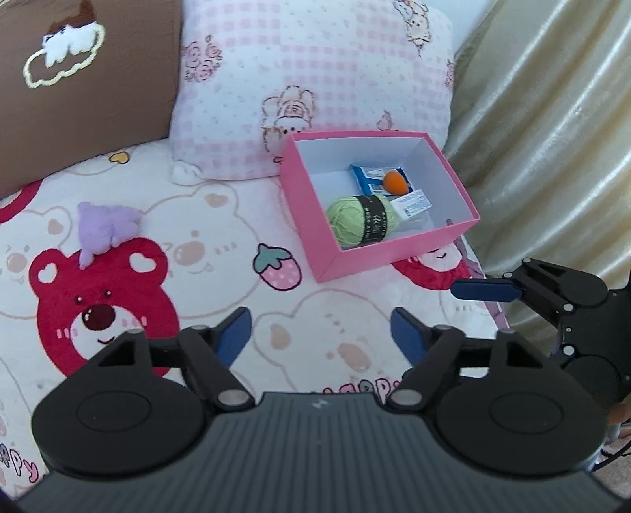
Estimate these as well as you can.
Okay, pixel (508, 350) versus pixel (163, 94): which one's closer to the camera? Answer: pixel (508, 350)
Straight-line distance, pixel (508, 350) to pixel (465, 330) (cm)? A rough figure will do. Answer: 45
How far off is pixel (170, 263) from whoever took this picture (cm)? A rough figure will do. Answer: 38
